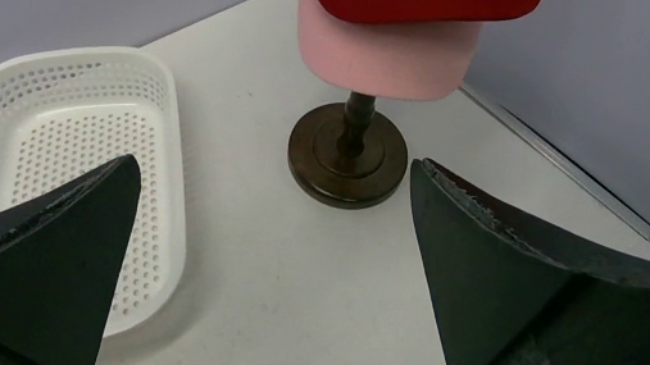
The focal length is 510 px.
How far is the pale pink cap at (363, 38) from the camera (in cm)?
35.9
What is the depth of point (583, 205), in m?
0.64
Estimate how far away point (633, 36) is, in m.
0.58
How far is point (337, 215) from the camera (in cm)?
60.9
